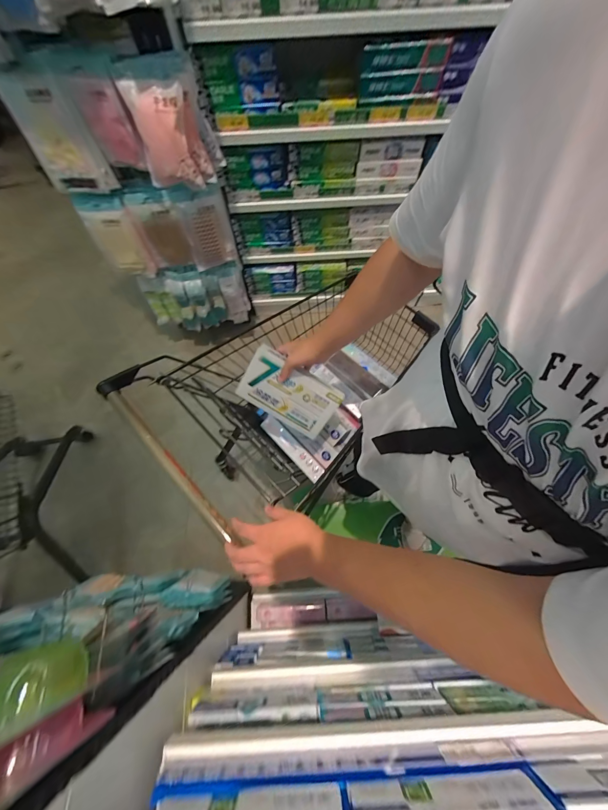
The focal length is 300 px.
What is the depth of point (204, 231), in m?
1.067
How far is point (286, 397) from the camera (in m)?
0.689
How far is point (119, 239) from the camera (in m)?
1.018
